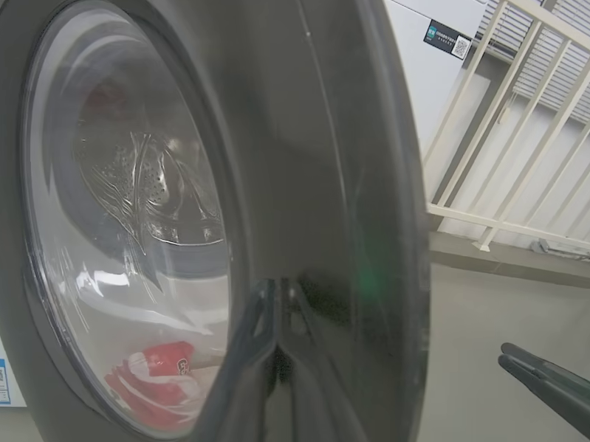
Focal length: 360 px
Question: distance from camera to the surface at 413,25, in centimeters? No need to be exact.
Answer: 46

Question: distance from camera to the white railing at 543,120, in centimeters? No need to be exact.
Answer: 176

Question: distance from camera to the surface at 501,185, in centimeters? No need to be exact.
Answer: 186

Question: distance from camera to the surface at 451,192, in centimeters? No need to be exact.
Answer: 183

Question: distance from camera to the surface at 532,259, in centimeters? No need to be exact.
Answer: 194

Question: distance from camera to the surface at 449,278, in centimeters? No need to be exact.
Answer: 166

